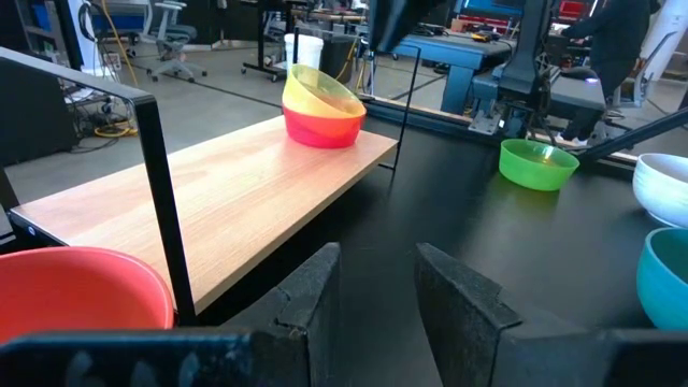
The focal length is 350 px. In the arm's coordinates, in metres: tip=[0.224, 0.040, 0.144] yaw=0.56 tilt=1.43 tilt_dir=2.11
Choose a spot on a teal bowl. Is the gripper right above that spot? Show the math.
Teal bowl: pixel (662, 267)
Going straight down, the gripper lands: below the picture
Error right in the picture ≈ 0.248 m
Error up in the picture ≈ 0.125 m
Picture right, in the arm's axes = (cos(yaw), sin(yaw)) = (cos(0.56), sin(0.56)) = (0.847, 0.531)
Picture up, in the arm's axes = (-sin(yaw), cos(yaw)) = (-0.531, 0.847)
Move = error right * picture right + error up * picture up = 0.248 * (0.847, 0.531) + 0.125 * (-0.531, 0.847) = (0.144, 0.238) m
New position = tip + move = (0.224, 0.040) + (0.144, 0.238) = (0.368, 0.278) m
Length of the move = sqrt(0.144^2 + 0.238^2) = 0.278 m
Lined up (within 0.02 m)? 0.278 >= 0.02, so no
